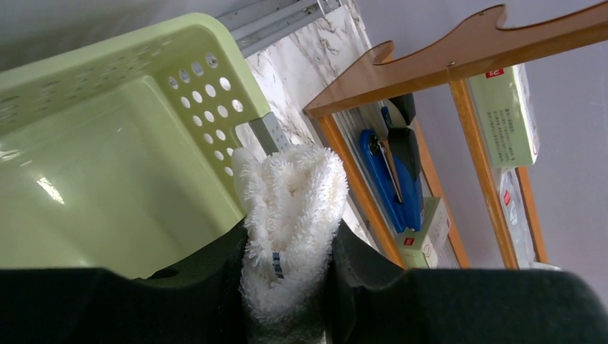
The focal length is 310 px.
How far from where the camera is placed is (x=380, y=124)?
383 mm

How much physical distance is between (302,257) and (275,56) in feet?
0.85

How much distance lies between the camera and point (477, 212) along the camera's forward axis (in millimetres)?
537

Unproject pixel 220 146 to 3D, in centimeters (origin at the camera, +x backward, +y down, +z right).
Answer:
(-22.6, -2.1, -6.3)

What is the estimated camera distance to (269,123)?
0.19m

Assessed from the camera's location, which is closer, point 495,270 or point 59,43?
point 495,270

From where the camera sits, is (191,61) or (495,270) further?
(191,61)

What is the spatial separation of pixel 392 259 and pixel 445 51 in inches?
10.17

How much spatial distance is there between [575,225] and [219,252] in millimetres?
551

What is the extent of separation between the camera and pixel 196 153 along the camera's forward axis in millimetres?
242

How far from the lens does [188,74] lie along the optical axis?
0.662ft

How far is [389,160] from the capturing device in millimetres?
377

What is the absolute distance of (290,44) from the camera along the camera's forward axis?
326mm

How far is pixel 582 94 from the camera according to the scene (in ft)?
1.15

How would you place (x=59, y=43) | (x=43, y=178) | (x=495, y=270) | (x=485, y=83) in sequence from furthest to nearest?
(x=485, y=83) > (x=59, y=43) > (x=43, y=178) > (x=495, y=270)

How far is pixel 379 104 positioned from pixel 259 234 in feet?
1.03

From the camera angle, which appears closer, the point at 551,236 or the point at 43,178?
the point at 43,178

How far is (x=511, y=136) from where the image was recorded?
0.27m

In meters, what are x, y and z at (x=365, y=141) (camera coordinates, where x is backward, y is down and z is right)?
(-0.376, -0.041, 0.071)

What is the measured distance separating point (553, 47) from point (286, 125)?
216 mm

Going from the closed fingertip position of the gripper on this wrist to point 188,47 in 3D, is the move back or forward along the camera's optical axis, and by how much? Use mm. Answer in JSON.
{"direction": "forward", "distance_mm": 35}

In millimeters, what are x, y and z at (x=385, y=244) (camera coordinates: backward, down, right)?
(-396, 87, 100)

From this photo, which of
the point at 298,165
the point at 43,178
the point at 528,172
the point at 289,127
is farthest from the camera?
the point at 528,172

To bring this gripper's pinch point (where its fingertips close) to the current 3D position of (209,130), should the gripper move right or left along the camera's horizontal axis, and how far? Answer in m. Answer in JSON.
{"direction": "left", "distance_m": 0.063}

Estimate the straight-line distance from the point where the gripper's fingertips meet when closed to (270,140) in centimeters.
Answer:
6.3

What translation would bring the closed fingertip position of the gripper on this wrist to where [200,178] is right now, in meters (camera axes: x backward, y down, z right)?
(-0.095, -0.016, -0.076)

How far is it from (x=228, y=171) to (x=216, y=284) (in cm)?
18.4
